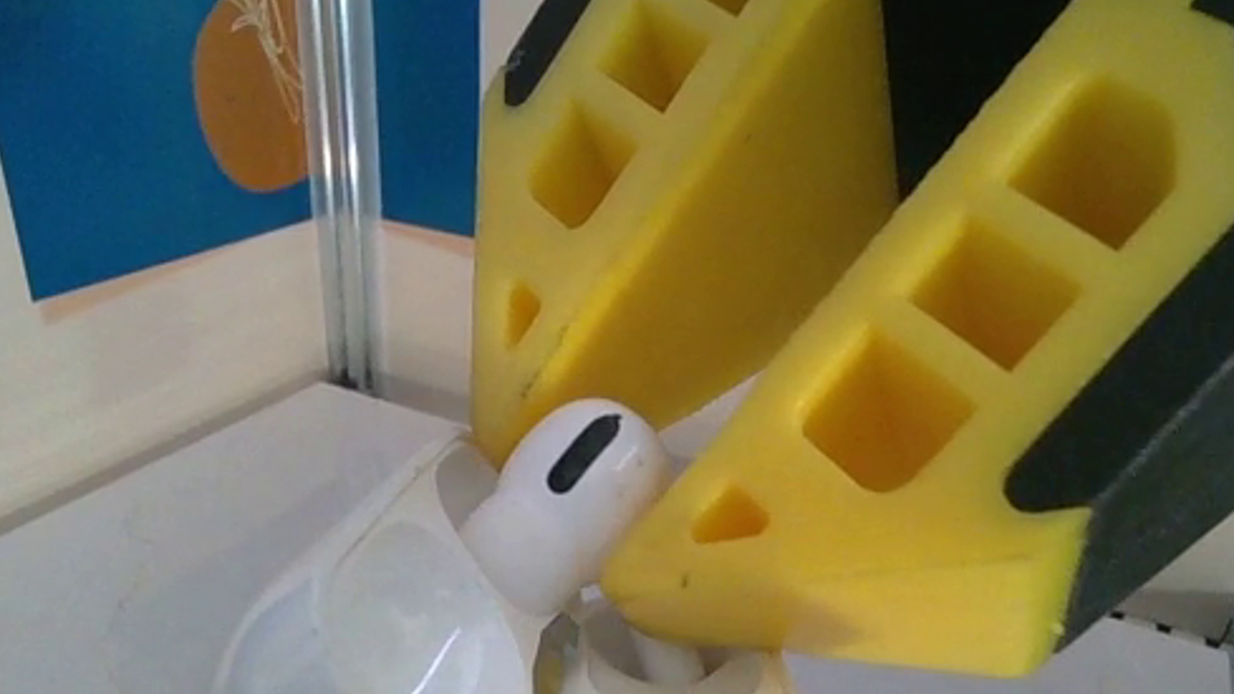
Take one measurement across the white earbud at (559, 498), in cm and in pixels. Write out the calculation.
Physical size ≈ 1.1 cm
Edge pixels: (507, 459), (617, 541)
Size in pixels = √((617 − 507)² + (541 − 459)²) = 137 px
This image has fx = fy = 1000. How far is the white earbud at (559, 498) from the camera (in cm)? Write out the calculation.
Distance = focal length × physical size / size in pixels = 1000 × 1.1 / 137 = 8.0 cm
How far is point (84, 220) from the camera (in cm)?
63.1
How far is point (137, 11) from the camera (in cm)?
63.0
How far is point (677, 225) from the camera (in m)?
0.088
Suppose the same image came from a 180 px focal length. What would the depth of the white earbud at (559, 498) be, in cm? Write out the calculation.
Distance = focal length × physical size / size in pixels = 180 × 1.1 / 137 = 1.4 cm
